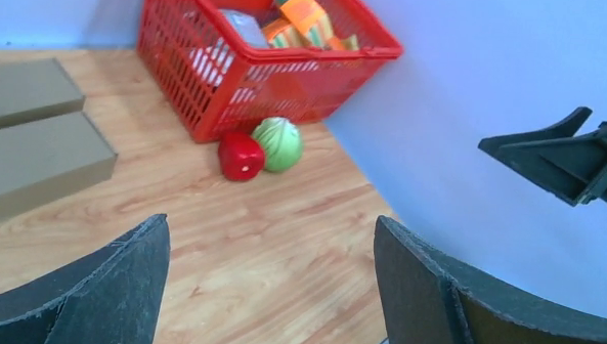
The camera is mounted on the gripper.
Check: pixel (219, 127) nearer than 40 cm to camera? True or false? False
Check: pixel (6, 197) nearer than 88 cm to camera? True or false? True
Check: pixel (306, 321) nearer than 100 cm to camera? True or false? True
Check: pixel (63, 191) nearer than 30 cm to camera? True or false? False
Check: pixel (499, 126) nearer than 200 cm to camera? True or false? True
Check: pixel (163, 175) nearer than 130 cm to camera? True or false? True
